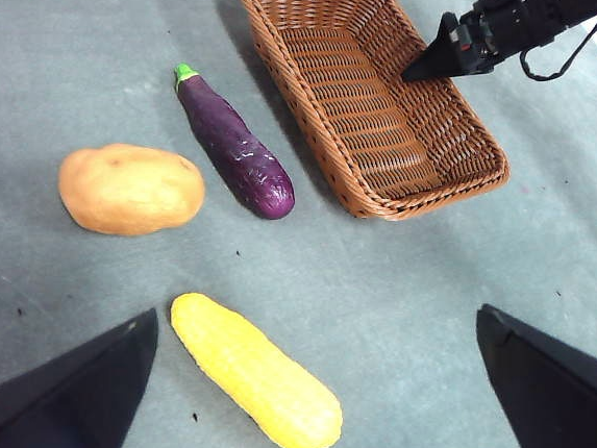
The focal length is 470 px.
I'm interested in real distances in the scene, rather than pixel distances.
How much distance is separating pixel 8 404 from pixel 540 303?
1.582 feet

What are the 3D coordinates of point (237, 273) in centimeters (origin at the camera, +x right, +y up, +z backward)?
(-4.6, -3.7, -35.7)

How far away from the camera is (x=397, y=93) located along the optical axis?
52.4cm

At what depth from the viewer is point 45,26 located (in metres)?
0.405

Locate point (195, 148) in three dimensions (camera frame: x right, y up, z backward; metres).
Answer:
(-0.086, 0.063, -0.401)

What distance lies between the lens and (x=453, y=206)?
48.9 cm

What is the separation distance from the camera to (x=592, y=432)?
84 millimetres

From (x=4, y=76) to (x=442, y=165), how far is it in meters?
0.397

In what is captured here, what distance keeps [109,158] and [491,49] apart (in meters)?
0.335

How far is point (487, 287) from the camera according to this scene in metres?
0.449

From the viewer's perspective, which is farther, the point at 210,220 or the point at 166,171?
the point at 210,220

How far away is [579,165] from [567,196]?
7.7cm

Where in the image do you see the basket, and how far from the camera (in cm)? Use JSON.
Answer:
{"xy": [426, 199], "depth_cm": 38.1}

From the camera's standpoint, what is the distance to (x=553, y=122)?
652mm

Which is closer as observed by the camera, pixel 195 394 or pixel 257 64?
pixel 195 394

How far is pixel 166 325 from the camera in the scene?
31.9cm

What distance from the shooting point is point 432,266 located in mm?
436

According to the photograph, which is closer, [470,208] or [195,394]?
[195,394]
